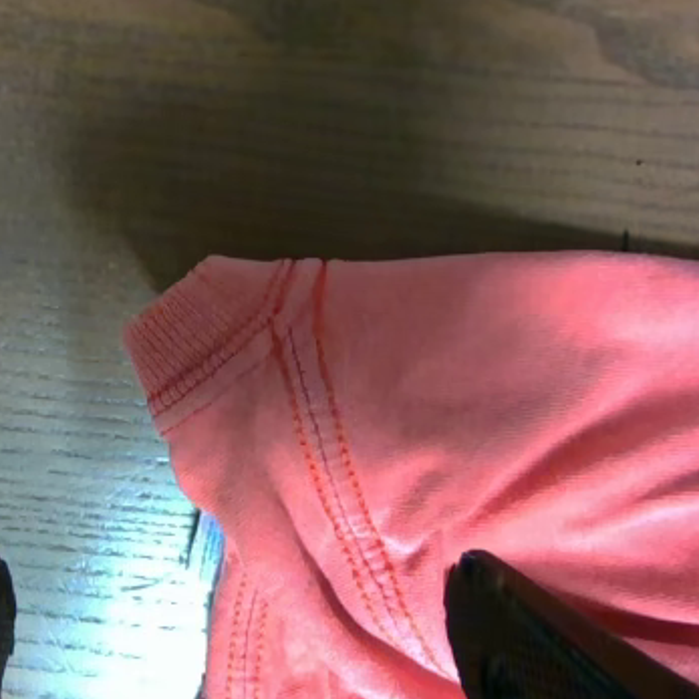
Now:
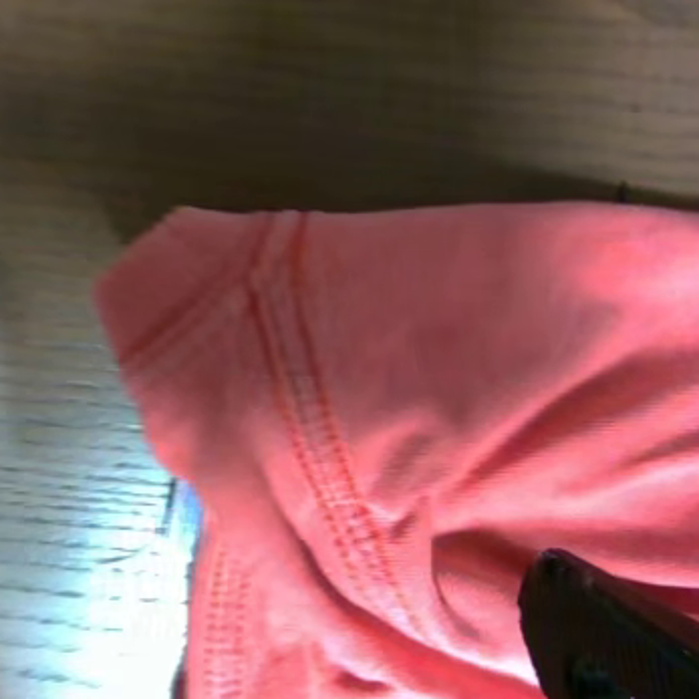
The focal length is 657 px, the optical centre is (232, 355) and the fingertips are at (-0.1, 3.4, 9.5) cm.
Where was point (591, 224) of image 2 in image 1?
[596, 272]
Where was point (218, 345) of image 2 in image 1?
[245, 386]
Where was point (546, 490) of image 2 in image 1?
[554, 526]
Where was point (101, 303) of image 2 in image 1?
[133, 346]
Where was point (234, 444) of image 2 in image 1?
[258, 478]
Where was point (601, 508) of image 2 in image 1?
[606, 545]
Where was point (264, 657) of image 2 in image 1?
[282, 686]
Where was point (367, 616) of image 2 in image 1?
[383, 646]
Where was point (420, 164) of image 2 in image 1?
[435, 213]
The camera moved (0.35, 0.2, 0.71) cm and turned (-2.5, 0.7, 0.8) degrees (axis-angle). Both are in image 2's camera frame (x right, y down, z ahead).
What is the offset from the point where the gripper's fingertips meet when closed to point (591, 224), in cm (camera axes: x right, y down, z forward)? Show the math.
Match in image 1: (596, 272)
Lens distortion: small, but there's too little parallax to triangulate reliably
Depth ≈ 14.1 cm
Right of the camera = (x - centre x) · depth / focal length = (591 - 232) · 14.1 / 657 = 7.7 cm
Down from the camera = (y - centre y) · depth / focal length = (224 - 355) · 14.1 / 657 = -2.8 cm
Offset = (right, down, depth) - fingertips = (7.7, -2.8, 14.1) - (-0.1, 3.4, 9.5) = (7.8, -6.2, 4.6) cm
Between the fingers? no
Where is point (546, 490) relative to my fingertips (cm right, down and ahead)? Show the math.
Match in image 1: (554, 526)
Lens distortion: small
Corrected for the turn = (554, 526) rotated by (2.5, -0.7, -0.8) degrees = (543, 490)
Disparity in x = 543 - 546 = -3 px, too small to triangulate
Depth ≈ 14.5 cm
Right of the camera = (x - centre x) · depth / focal length = (546 - 232) · 14.5 / 657 = 6.9 cm
Down from the camera = (y - centre y) · depth / focal length = (490 - 355) · 14.5 / 657 = 3.0 cm
Offset = (right, down, depth) - fingertips = (6.9, 3.0, 14.5) - (-0.1, 3.4, 9.5) = (7.0, -0.4, 5.0) cm
Between the fingers? no
